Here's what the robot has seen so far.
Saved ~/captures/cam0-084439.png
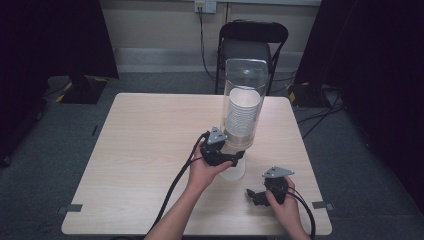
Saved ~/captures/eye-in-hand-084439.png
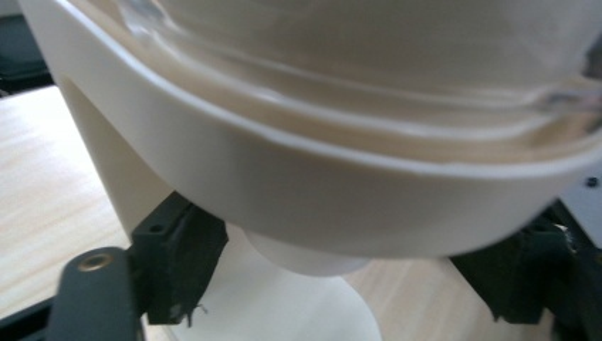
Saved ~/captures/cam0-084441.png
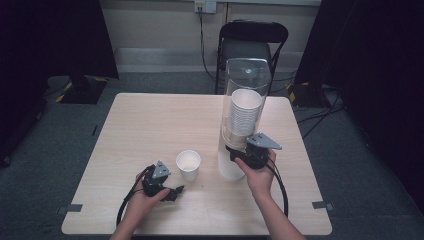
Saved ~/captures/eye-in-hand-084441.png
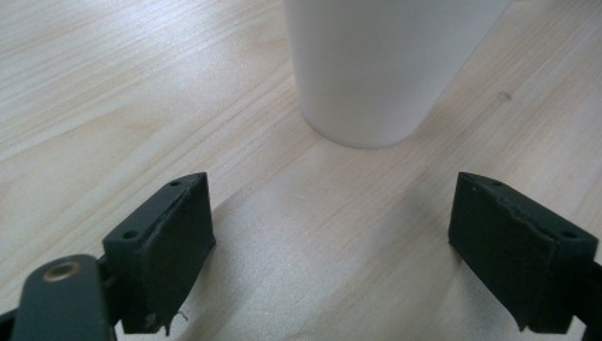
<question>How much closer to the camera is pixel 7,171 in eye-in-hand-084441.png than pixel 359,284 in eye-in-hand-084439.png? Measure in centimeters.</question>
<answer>9.9 centimetres</answer>
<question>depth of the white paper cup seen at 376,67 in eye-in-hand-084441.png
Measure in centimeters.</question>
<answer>8.5 centimetres</answer>
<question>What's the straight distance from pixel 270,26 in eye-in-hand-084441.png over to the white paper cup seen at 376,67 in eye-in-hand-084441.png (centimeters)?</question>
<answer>10.3 centimetres</answer>
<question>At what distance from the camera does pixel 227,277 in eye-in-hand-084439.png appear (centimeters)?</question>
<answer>20.7 centimetres</answer>
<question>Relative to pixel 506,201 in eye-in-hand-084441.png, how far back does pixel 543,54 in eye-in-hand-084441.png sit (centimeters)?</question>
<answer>7.7 centimetres</answer>
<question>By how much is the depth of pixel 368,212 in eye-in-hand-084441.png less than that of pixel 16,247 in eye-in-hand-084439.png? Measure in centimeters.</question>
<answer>11.7 centimetres</answer>
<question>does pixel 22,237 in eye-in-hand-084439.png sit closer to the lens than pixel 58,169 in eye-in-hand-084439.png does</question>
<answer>Yes</answer>
